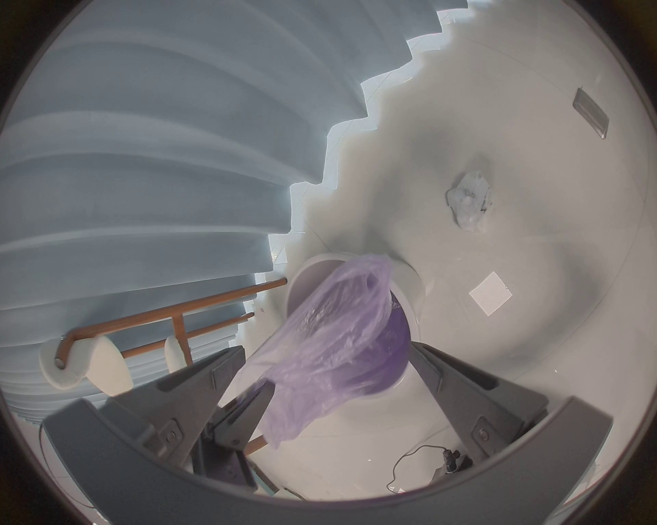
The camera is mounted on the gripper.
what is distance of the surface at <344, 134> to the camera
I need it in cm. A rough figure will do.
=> About 45 cm from the camera.
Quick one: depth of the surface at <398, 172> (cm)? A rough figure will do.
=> About 38 cm from the camera.
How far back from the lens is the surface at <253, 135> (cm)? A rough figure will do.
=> It's 28 cm away.
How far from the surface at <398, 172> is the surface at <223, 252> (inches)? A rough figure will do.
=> My estimate is 21 in.
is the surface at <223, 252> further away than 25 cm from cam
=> Yes
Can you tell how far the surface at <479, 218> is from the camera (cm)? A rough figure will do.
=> Roughly 25 cm from the viewpoint.
